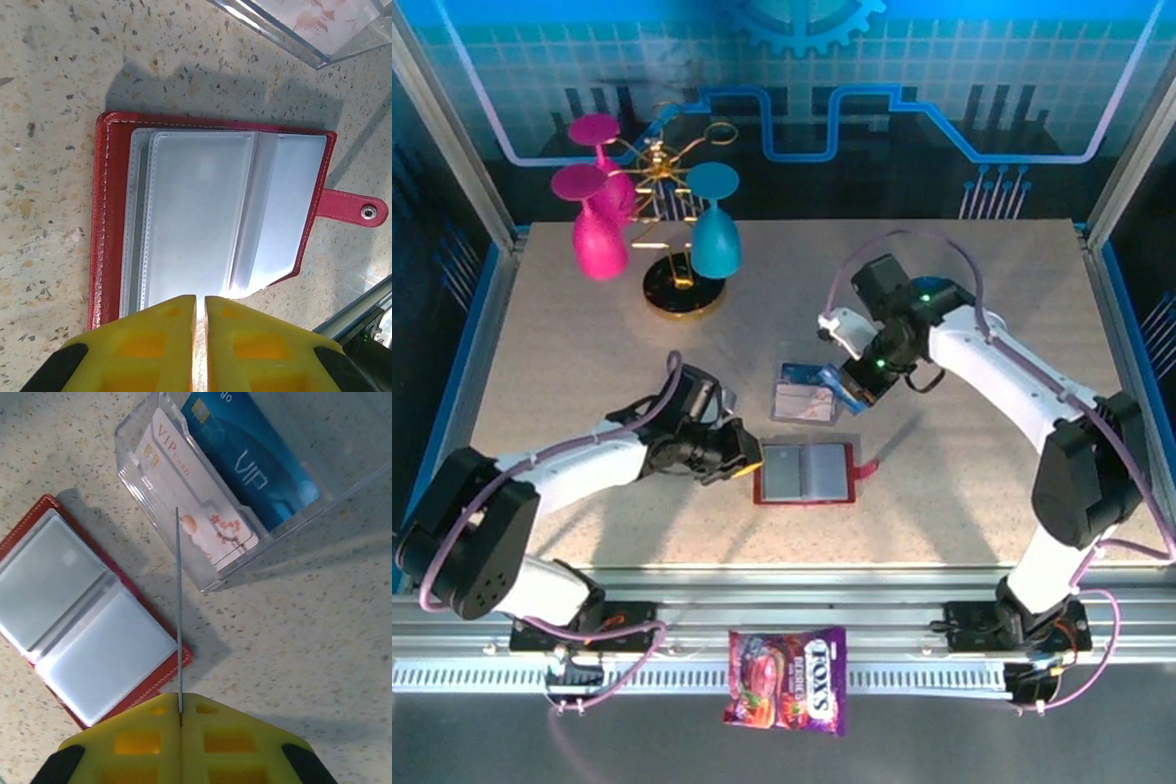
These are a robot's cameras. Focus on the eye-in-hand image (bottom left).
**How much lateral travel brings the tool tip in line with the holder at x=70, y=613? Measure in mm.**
Left by 78 mm

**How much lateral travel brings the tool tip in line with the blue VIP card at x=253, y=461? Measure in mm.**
Right by 37 mm

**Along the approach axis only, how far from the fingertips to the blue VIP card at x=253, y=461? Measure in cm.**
10.7 cm

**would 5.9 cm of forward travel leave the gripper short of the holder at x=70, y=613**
Yes

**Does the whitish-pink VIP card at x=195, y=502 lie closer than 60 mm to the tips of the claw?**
No

